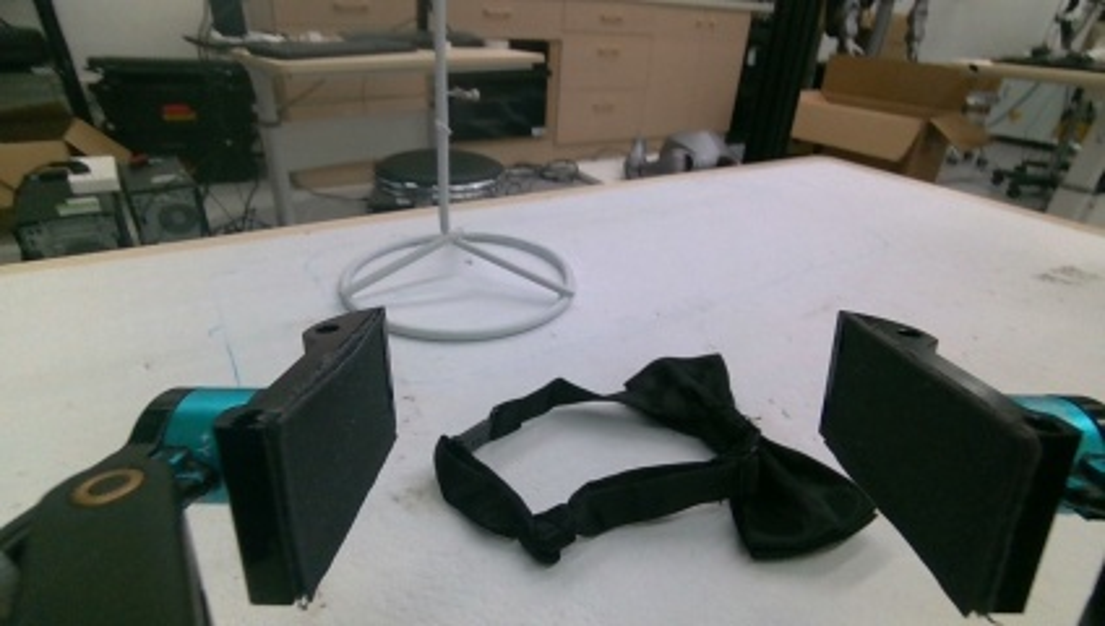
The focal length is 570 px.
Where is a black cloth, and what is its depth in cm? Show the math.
Location: (798, 507)
Edges: (436, 463), (803, 455)
Span in pixels = sqrt((803 - 436)^2 + (463 - 455)^2) = 367 px
Physical span: about 13.1 cm
Depth = focal length * physical span / span in pixels = 570 * 13.1 / 367 = 20.3 cm
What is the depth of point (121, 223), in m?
1.23
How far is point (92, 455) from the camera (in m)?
0.20
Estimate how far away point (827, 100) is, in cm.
225.2
